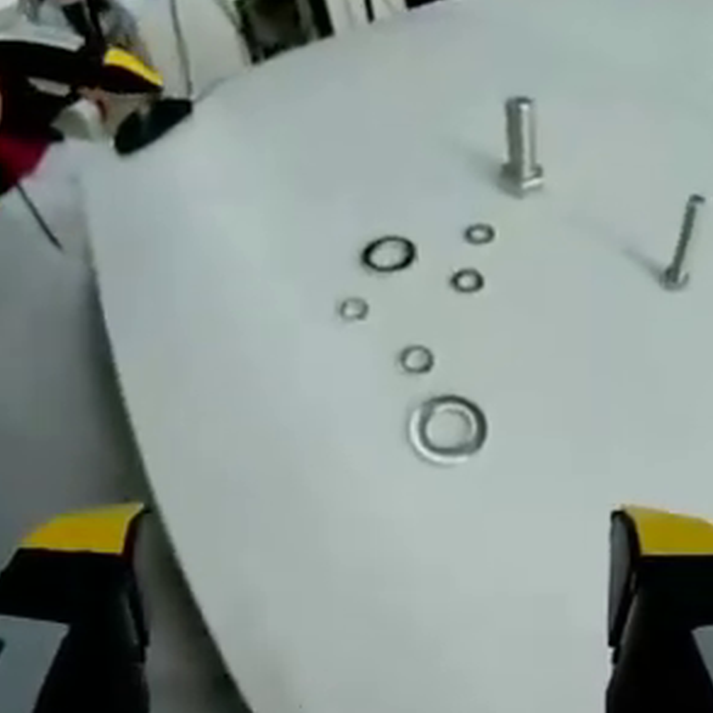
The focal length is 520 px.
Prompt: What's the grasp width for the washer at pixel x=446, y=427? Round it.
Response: 4 cm

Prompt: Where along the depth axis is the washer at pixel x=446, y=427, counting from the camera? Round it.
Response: 23 cm

